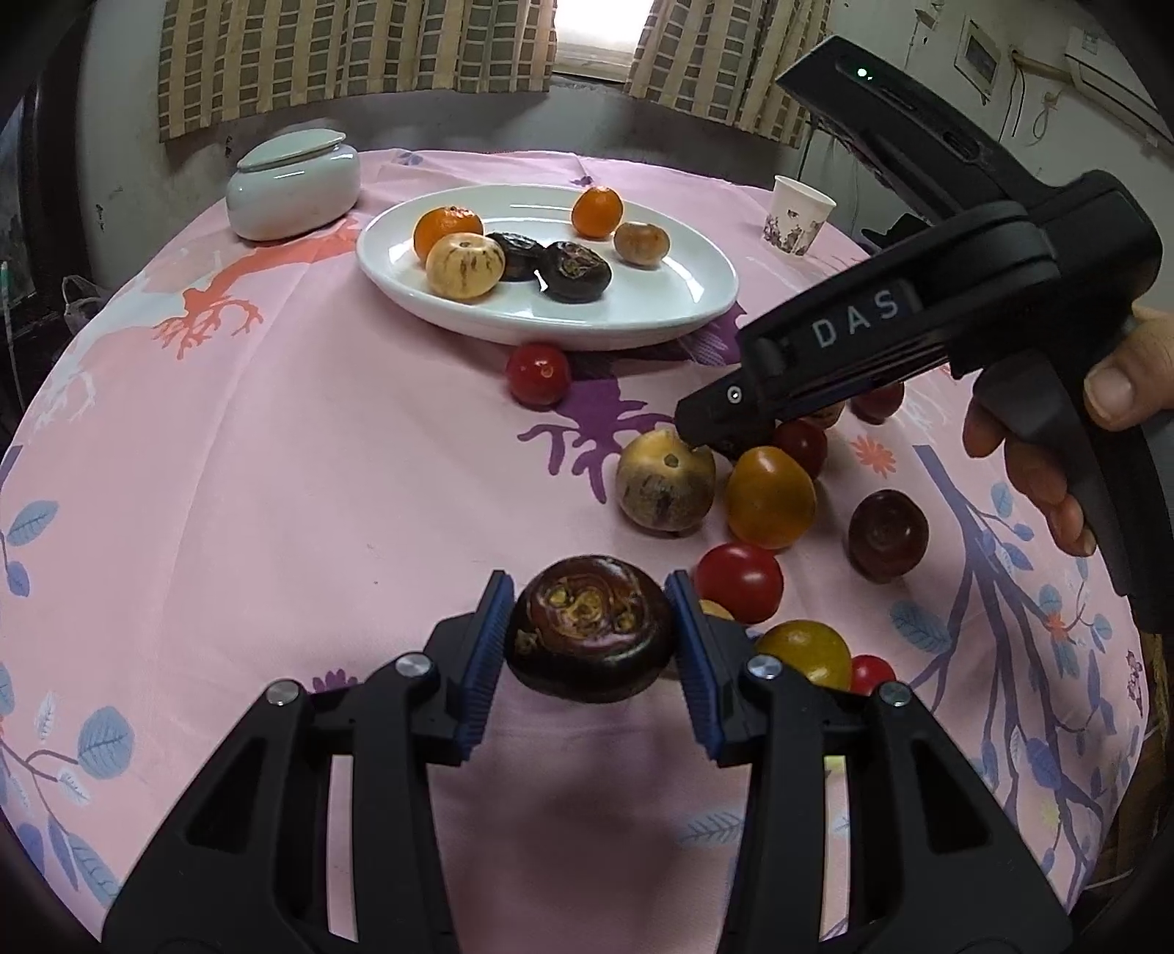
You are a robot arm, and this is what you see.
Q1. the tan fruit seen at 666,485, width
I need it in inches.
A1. About 1.5 inches

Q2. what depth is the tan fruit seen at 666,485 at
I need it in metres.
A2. About 0.158 metres

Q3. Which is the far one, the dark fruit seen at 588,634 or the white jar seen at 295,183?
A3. The white jar

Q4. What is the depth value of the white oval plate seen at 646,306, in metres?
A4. About 0.276 metres

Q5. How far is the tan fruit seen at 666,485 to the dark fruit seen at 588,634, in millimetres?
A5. About 74 millimetres

